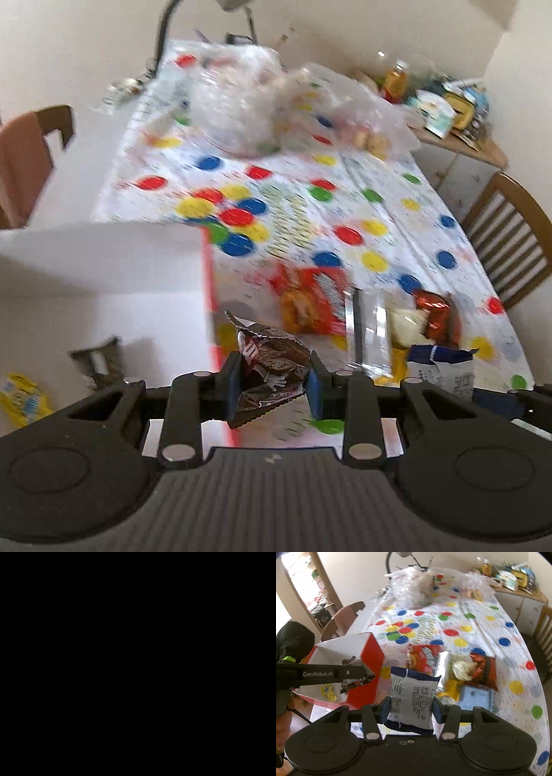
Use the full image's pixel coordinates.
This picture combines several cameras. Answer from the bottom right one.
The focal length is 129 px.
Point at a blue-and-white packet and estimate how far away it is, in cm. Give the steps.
Pixel: (414, 698)
Opposite edges: (408, 724), (416, 671)
Apparent size = √((416 − 408)² + (724 − 671)²) = 54 px
Real size ≈ 6.0 cm
Depth = focal length × real size / apparent size = 129 × 6.0 / 54 = 14.3 cm
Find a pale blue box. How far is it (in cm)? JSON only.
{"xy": [476, 698], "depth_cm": 26.3}
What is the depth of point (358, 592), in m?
0.958
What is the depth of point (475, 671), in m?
0.281
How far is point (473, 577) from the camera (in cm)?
43.5
